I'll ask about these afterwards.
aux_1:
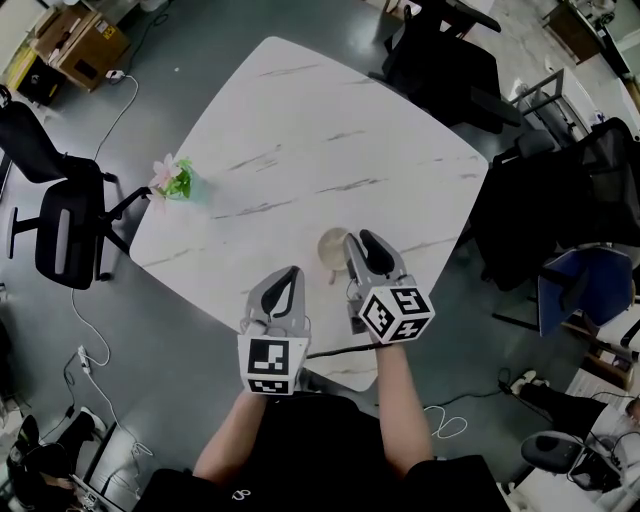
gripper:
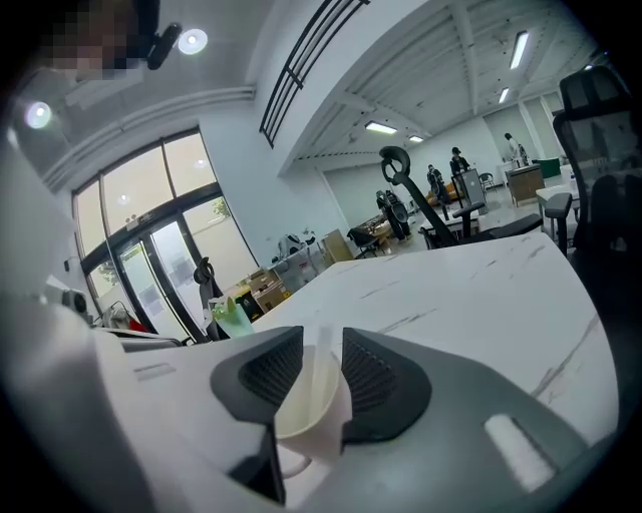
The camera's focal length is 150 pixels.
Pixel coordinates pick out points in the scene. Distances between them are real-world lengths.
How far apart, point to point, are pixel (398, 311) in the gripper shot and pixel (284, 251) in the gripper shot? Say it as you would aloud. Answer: Two hundred thirty-one centimetres
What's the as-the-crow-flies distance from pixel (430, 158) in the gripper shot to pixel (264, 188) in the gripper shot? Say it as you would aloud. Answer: Five hundred centimetres
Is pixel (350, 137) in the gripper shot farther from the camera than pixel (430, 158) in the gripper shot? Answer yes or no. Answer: No
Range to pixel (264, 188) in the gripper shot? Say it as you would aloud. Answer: Two hundred seventy-nine centimetres
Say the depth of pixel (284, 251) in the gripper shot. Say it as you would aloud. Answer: Two hundred forty-three centimetres
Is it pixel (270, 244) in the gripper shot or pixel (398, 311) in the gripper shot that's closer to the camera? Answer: Pixel (398, 311) in the gripper shot
